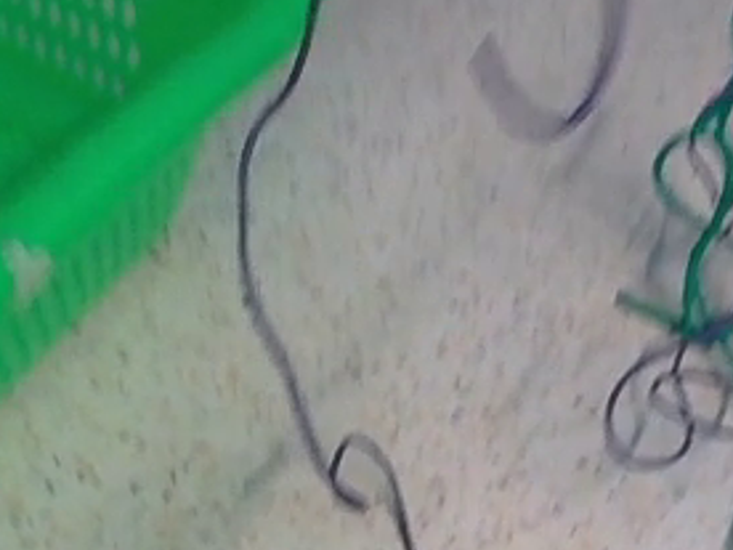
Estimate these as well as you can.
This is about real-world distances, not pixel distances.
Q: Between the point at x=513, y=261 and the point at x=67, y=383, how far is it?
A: roughly 142 mm
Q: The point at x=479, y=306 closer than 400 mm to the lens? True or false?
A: true
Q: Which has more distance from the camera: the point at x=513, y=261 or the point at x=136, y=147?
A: the point at x=513, y=261
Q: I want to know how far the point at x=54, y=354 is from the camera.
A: roughly 277 mm
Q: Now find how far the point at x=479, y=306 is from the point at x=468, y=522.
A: roughly 75 mm
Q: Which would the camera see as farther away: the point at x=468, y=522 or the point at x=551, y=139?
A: the point at x=551, y=139
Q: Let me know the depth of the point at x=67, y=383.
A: roughly 272 mm
